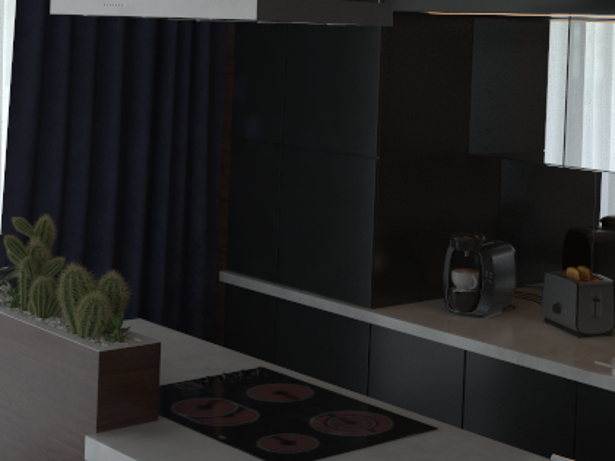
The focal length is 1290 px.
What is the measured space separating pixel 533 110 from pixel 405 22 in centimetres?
58

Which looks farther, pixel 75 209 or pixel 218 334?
pixel 218 334

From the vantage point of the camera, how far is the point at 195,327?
5.60m

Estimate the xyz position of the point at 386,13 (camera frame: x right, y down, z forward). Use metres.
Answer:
(0.21, -0.57, 3.38)

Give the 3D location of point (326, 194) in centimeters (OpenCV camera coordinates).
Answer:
(7, -14, 502)

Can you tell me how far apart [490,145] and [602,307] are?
84 centimetres

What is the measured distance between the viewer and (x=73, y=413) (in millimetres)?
3452

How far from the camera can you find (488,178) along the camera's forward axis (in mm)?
5160

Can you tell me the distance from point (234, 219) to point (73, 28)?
1.05 m

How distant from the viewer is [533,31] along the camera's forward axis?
4740 mm

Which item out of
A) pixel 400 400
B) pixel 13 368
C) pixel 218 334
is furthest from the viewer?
pixel 218 334

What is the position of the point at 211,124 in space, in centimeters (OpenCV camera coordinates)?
(-41, -45, 552)

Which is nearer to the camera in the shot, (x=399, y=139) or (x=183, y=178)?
(x=399, y=139)

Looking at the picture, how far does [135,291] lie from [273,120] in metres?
0.87

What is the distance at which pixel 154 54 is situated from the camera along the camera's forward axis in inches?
206

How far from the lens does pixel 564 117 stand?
4.66m

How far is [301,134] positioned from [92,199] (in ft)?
2.84

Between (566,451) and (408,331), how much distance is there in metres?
0.76

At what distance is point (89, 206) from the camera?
5250 millimetres

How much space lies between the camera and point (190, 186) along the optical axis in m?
5.52

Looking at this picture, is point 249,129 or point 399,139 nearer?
point 399,139

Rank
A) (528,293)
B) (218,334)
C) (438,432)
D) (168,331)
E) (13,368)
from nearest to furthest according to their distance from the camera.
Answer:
(438,432) → (13,368) → (168,331) → (528,293) → (218,334)

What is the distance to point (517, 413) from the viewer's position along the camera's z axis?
14.1 feet
